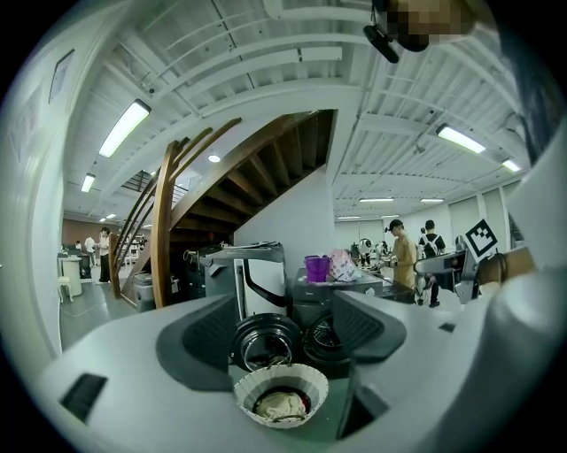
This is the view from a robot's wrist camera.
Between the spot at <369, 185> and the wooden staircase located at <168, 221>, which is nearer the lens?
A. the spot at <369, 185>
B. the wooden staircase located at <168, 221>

B. the wooden staircase located at <168, 221>

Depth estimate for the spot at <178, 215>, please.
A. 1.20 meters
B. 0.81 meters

A. 1.20 meters

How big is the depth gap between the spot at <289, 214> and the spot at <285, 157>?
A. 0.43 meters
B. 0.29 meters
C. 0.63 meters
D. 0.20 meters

C. 0.63 meters

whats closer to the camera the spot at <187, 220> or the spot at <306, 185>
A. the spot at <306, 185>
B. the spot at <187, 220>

B. the spot at <187, 220>

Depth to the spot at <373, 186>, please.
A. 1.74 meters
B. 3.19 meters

B. 3.19 meters

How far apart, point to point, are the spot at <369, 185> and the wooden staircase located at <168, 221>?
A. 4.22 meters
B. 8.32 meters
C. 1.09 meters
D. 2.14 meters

A. 4.22 meters

